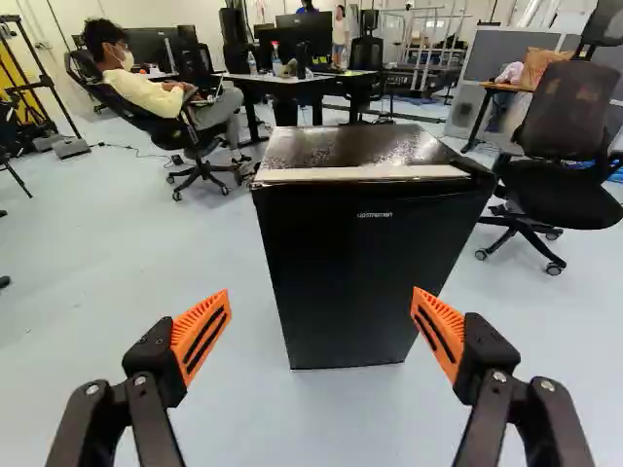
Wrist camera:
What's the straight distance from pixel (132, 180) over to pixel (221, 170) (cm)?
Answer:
about 92.3 cm
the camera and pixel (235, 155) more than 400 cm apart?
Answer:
no
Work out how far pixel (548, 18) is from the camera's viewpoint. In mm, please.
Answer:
about 2662 mm
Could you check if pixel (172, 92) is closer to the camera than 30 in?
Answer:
no
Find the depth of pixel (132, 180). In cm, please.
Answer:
about 234.4 cm
